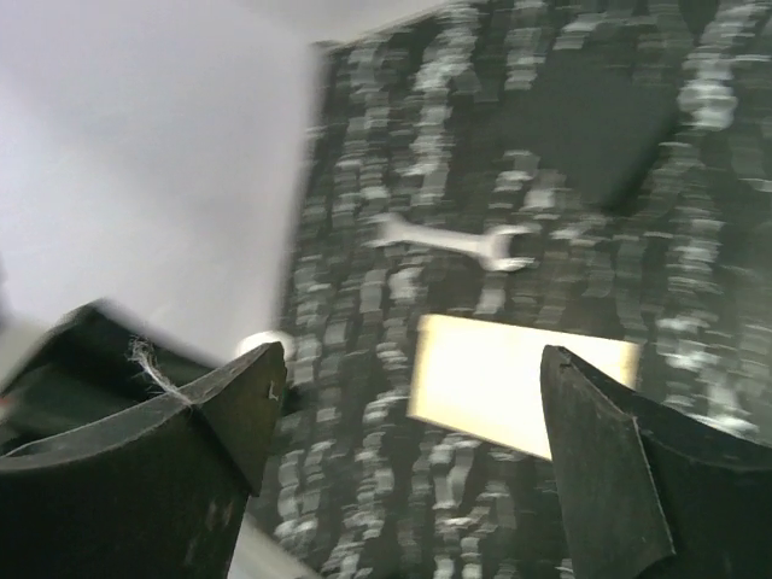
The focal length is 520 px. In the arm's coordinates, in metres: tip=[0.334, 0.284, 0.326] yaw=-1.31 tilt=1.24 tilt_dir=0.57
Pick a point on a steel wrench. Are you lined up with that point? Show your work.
Steel wrench: pixel (487, 246)
Going straight down, the gripper lands at: (704, 396)
Error right in the image ≈ -0.182 m
Error up in the image ≈ 0.156 m
Image right, in the arm's axes = (cos(yaw), sin(yaw)) = (cos(-1.31), sin(-1.31)) = (0.258, -0.966)
Image up, in the arm's axes = (-sin(yaw), cos(yaw)) = (0.966, 0.258)
Move = error right × image right + error up × image up = -0.182 × (0.258, -0.966) + 0.156 × (0.966, 0.258) = (0.104, 0.216) m
New position = tip + move = (0.334, 0.284) + (0.104, 0.216) = (0.438, 0.500) m
Length of the move = √(0.104² + 0.216²) = 0.240 m
Lined up (within 0.02 m)? 0.240 ≥ 0.02, so no
